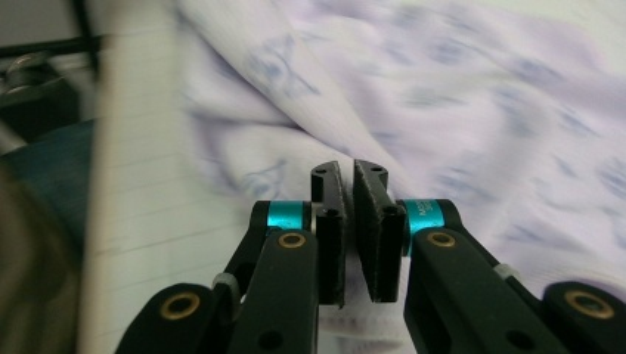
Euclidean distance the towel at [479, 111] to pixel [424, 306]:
7.9 inches
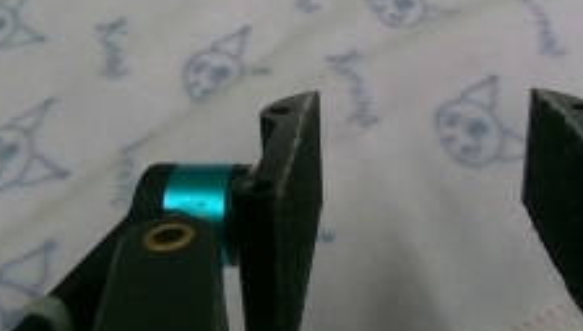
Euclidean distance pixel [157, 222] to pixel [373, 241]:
2.8 inches
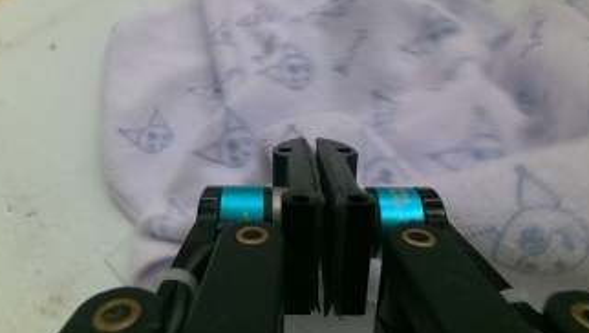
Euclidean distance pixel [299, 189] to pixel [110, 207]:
6.3 inches
